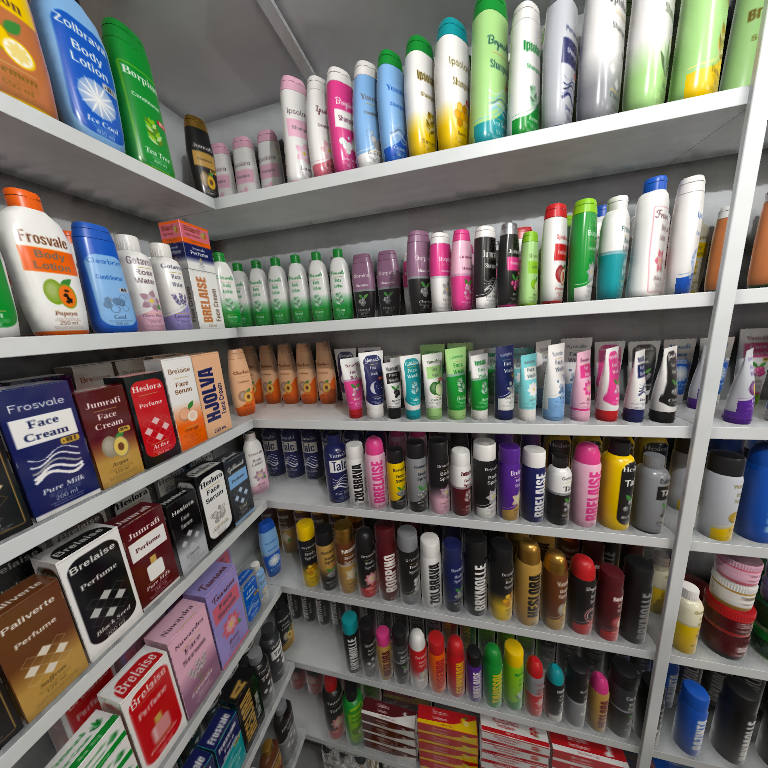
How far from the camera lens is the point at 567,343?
0.653 meters

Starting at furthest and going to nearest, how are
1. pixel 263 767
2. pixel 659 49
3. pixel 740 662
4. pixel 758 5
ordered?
pixel 263 767
pixel 740 662
pixel 758 5
pixel 659 49

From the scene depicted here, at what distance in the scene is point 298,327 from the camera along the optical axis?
25.21 inches

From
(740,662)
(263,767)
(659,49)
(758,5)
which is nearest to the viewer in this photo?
(659,49)

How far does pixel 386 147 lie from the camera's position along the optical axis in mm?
530

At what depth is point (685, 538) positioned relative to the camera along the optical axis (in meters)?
0.540

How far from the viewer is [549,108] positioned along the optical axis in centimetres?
46.6

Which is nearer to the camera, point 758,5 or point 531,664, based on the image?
point 758,5

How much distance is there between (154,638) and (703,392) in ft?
3.512

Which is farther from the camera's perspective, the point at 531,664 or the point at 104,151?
the point at 531,664

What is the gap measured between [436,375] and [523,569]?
19.36 inches

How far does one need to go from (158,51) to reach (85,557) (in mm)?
917

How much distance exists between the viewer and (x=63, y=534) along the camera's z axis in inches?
18.18

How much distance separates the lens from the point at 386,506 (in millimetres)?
712

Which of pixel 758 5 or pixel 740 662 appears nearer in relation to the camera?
pixel 758 5

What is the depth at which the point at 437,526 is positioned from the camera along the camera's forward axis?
804 millimetres

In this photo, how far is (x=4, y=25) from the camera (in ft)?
1.109

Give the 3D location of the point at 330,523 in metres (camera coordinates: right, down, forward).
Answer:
(-0.168, 0.437, 0.890)

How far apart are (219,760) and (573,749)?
0.865m

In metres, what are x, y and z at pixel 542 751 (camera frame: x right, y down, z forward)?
(0.417, 0.966, 0.747)

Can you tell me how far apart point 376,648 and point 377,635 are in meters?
0.081

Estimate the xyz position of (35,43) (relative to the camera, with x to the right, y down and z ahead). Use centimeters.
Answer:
(-44.8, -43.7, 36.5)

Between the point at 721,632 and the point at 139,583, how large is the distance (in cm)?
112.5
